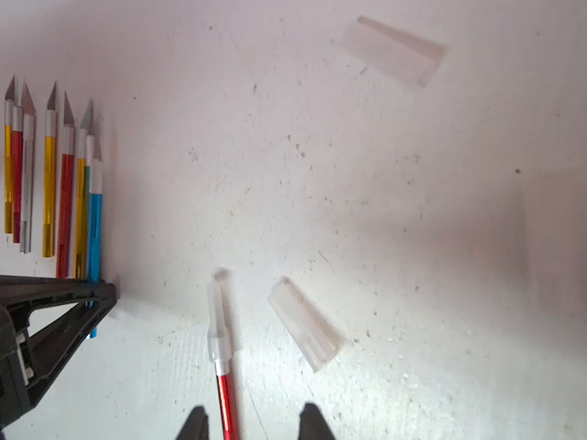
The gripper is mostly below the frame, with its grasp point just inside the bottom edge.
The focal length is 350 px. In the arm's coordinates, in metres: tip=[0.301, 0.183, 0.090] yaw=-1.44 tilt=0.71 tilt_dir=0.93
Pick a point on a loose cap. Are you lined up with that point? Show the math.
Loose cap: at (307, 324)
Going straight down, the gripper lands at: (350, 343)
Gap right in the image ≈ -0.020 m
Gap up in the image ≈ 0.007 m
Image right, in the arm's axes = (cos(yaw), sin(yaw)) = (cos(-1.44), sin(-1.44)) = (0.130, -0.991)
Image up, in the arm's axes = (-sin(yaw), cos(yaw)) = (0.991, 0.130)
Move = gap right × image right + gap up × image up = -0.020 × (0.130, -0.991) + 0.007 × (0.991, 0.130) = (0.004, 0.021) m
New position = tip + move = (0.301, 0.183) + (0.004, 0.021) = (0.305, 0.204) m
Distance to move = √(0.004² + 0.021²) = 0.021 m
Lined up (within 0.02 m)? 0.021 ≥ 0.02, so no
